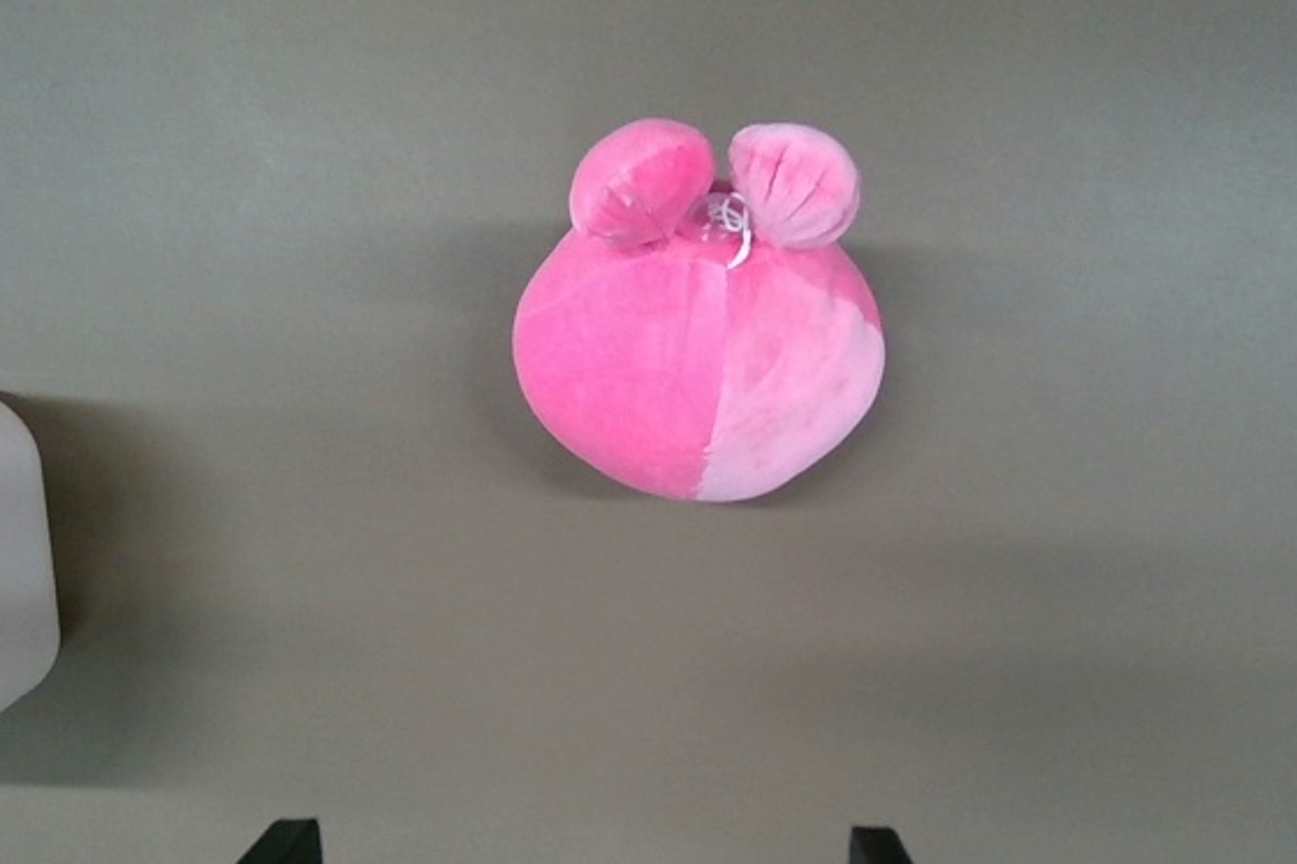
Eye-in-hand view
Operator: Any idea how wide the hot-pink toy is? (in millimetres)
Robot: 173
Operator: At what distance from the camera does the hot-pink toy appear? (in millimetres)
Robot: 385
